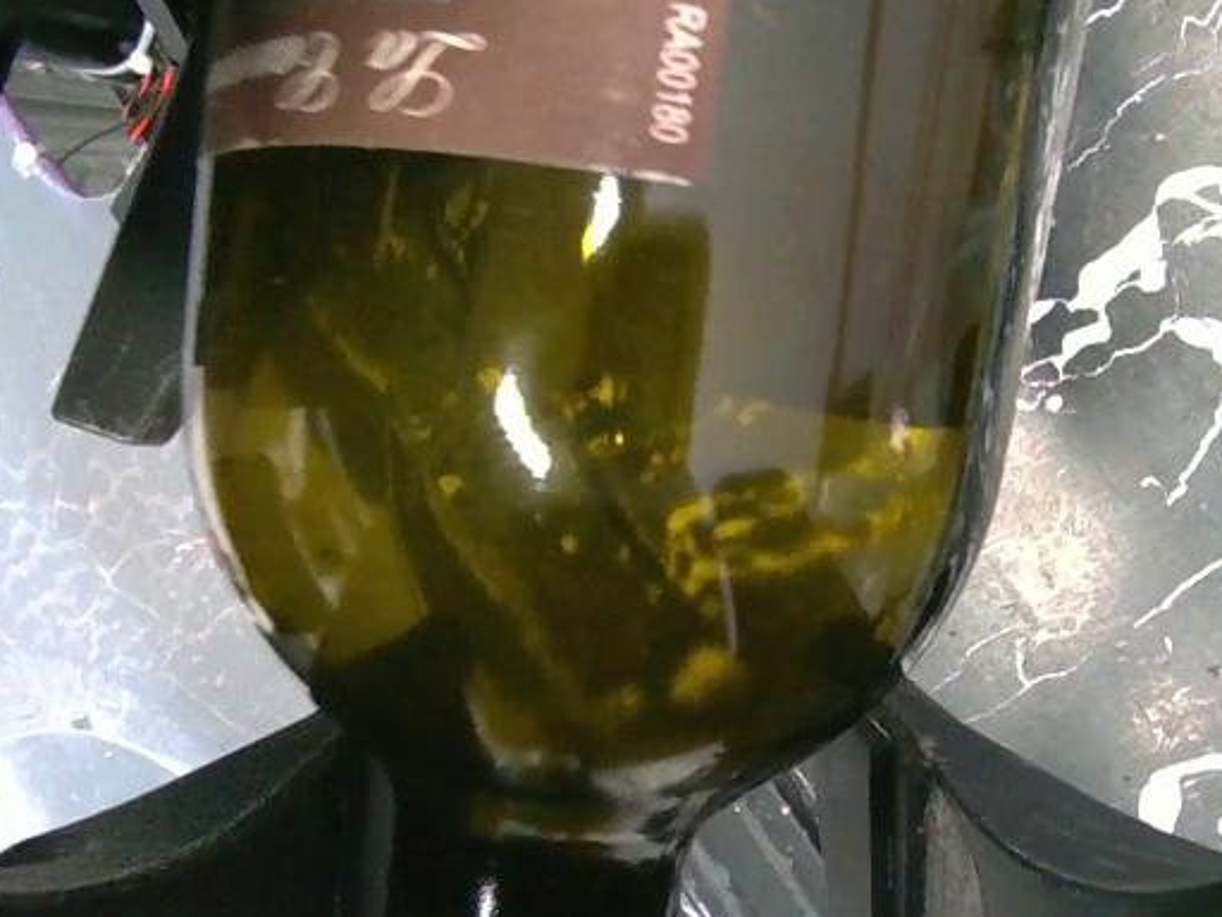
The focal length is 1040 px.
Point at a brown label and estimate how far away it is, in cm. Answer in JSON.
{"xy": [514, 58], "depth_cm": 7.1}
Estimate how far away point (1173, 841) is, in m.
0.080
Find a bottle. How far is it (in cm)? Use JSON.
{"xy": [607, 337], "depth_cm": 7.4}
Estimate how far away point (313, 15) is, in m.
0.074
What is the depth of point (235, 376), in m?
0.083
